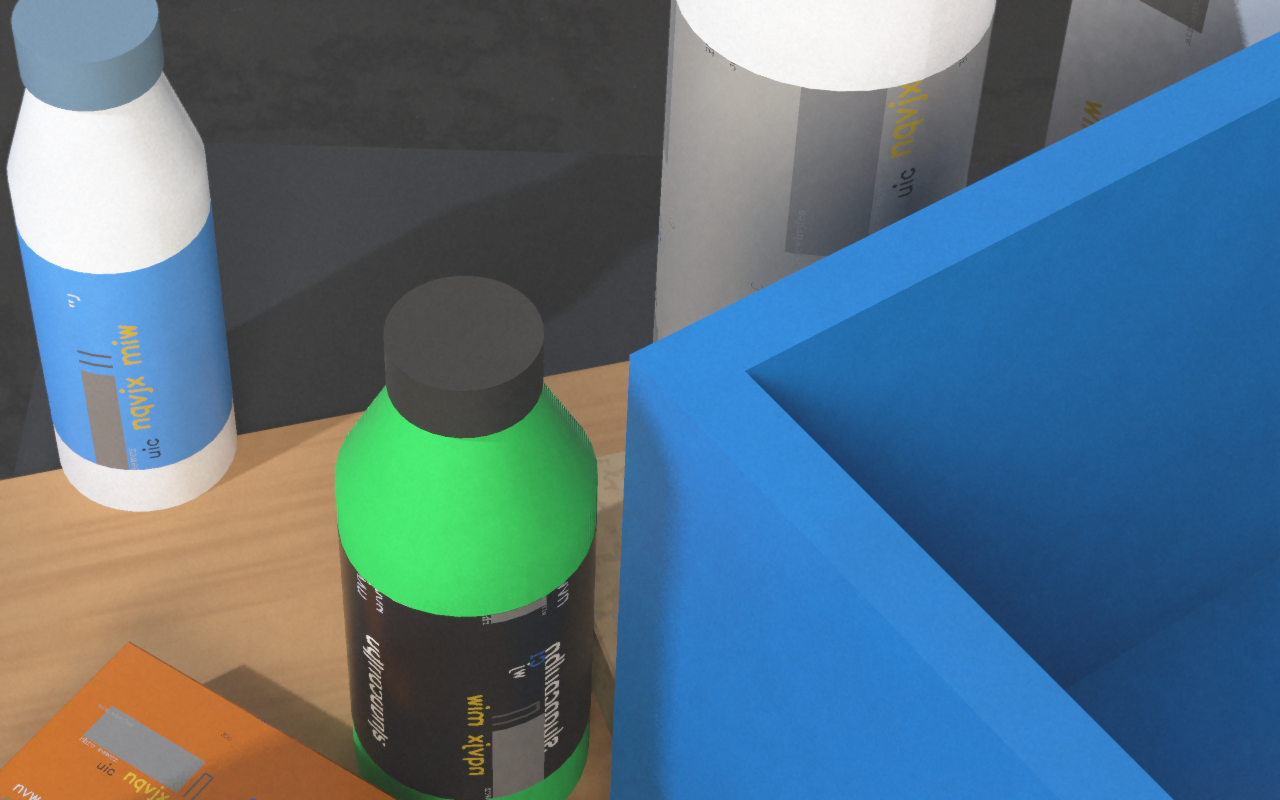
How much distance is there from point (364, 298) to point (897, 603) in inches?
12.17

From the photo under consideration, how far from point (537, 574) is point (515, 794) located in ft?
0.23

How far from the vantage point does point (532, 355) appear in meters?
0.51

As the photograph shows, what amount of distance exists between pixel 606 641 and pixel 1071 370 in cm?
13.1

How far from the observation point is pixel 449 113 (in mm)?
1788

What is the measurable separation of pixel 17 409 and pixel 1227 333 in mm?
1152

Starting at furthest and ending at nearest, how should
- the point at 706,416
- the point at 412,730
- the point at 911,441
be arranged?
1. the point at 412,730
2. the point at 911,441
3. the point at 706,416

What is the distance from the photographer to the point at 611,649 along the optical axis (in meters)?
0.60

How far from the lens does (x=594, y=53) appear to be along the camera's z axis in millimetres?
1834

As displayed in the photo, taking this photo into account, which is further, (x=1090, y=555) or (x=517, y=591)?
(x=1090, y=555)

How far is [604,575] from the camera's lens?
0.61 meters

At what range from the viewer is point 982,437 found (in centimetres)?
51.8

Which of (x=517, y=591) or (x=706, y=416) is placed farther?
(x=517, y=591)

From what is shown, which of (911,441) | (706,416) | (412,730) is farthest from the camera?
(412,730)

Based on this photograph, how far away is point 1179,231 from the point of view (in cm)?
51.4

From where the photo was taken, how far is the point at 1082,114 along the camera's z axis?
2.226ft

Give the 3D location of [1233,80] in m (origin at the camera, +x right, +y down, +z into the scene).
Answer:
(0.110, -0.059, 0.507)

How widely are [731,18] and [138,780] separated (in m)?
0.20

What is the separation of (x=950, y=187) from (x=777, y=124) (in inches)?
2.00

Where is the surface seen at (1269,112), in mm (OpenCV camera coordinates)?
(116, -53, 506)

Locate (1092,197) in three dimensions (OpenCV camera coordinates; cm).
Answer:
(8.0, -3.6, 48.6)

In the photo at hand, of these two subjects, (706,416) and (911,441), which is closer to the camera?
(706,416)

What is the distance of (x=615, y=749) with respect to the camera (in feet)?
1.76
